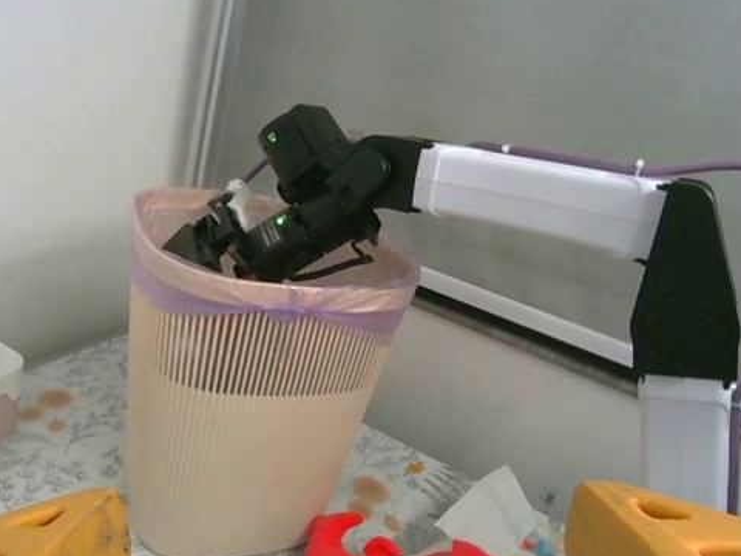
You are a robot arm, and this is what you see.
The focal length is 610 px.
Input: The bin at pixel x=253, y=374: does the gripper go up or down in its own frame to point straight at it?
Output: Move the gripper down.
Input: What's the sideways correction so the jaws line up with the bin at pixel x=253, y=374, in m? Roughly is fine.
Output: From here, 0.07 metres left.
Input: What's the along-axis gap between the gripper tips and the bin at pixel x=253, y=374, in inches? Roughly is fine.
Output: 13 inches from the fingertips.
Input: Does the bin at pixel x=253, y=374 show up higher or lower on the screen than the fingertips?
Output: In the shot, the bin at pixel x=253, y=374 appears higher than the fingertips.
